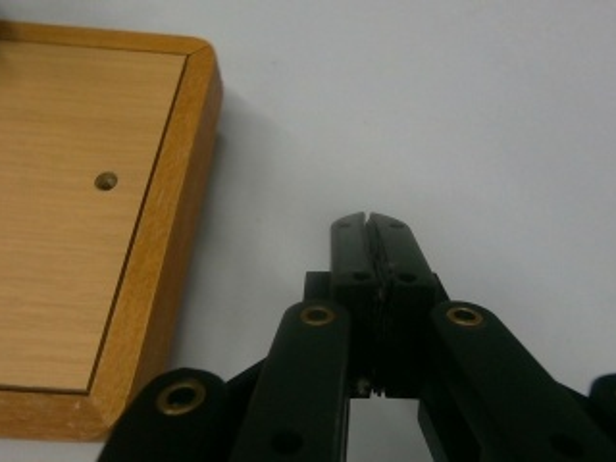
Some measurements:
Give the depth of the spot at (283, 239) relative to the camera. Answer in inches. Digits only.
5.6
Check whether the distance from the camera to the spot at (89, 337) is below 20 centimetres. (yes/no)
Yes
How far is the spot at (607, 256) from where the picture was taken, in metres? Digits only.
0.142
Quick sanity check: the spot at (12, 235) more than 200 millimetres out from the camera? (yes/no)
No
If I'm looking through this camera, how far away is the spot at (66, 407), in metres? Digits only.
0.090
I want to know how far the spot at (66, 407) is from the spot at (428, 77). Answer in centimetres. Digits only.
17.6
